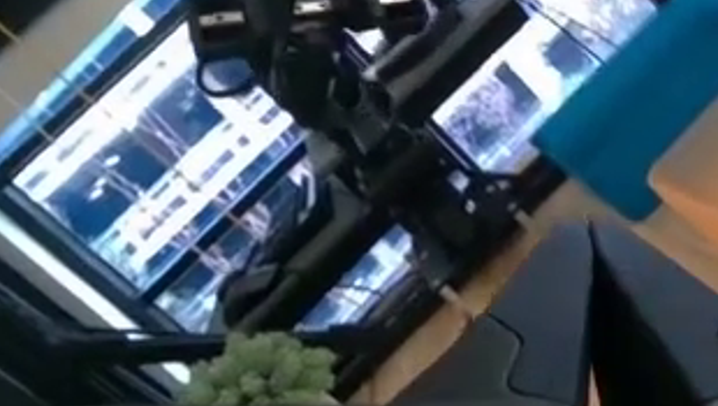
What distance separates pixel (116,128) from the camera? Measure in m. No need to be exact. ~3.7 m
Which of pixel (225,131) or pixel (531,363) is the shorter distance from the camera? pixel (531,363)
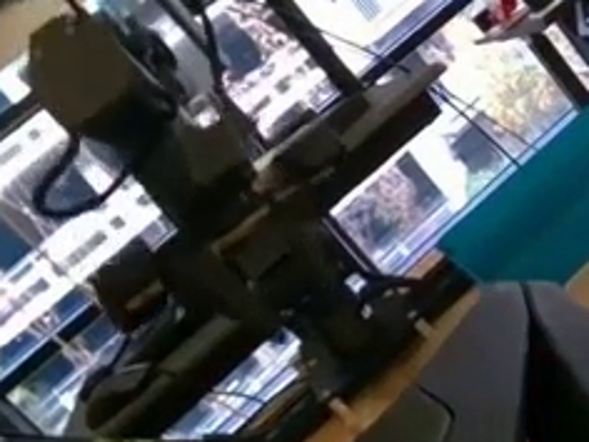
What distance separates pixel (395,393) from the camera? Measure in m. No need to be exact. ~0.7 m
Which of pixel (123,420) or pixel (18,146) is the shorter distance from the camera? pixel (123,420)
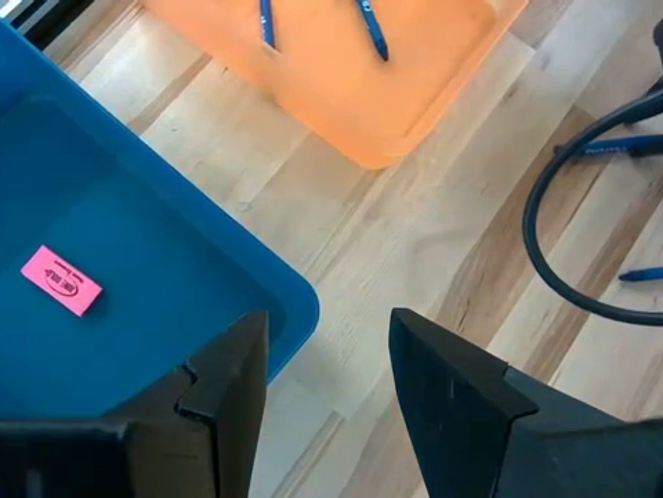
What distance separates pixel (387,410) from the camera? Measure in m. No need to be exact. ~0.3 m
